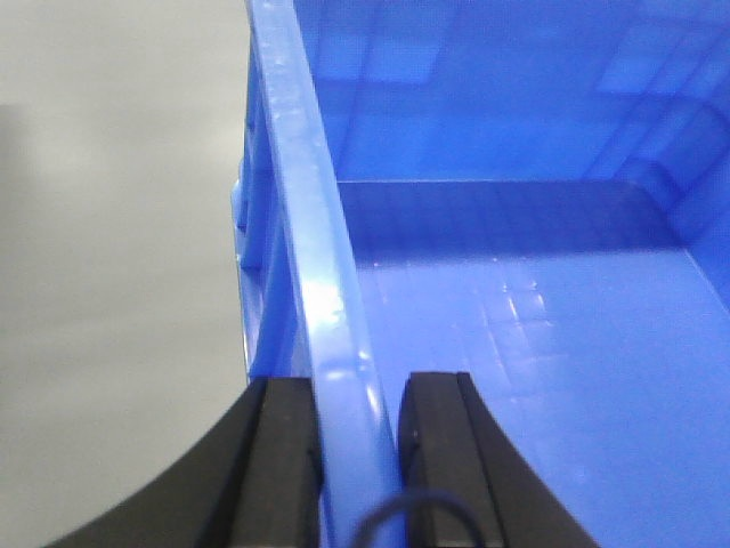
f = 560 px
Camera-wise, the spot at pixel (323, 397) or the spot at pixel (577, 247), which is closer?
the spot at pixel (323, 397)
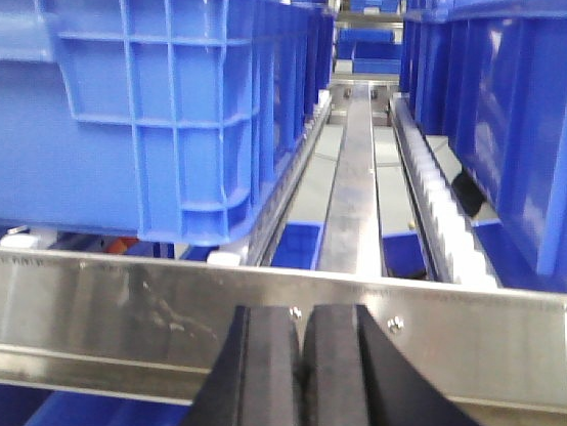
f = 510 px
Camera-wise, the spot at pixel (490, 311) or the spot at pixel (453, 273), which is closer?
the spot at pixel (490, 311)
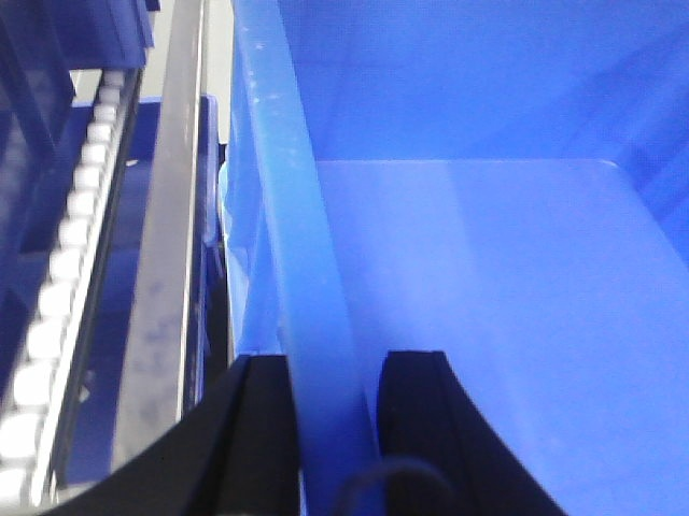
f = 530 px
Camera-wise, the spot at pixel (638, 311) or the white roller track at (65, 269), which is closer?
the spot at pixel (638, 311)
